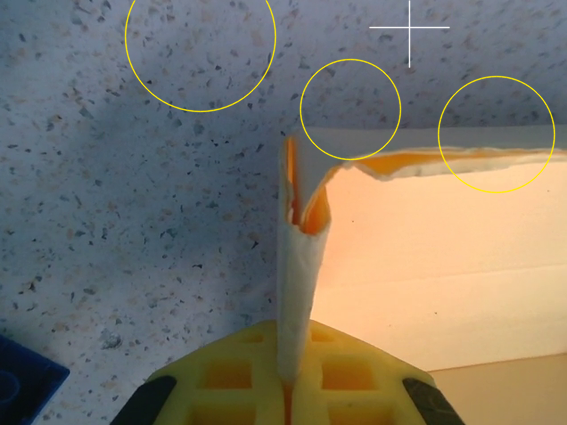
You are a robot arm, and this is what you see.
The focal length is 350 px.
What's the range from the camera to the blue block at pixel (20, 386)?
0.114 m

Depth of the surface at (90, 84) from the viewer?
0.109 m

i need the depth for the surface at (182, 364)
0.067 m

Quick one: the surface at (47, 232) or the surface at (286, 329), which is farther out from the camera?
The surface at (47, 232)

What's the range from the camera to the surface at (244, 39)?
0.111 m

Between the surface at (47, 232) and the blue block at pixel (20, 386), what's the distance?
0.051 m

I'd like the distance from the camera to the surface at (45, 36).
0.105 m

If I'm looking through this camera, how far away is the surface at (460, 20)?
0.117 m

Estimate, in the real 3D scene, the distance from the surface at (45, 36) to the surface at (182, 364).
0.107 m

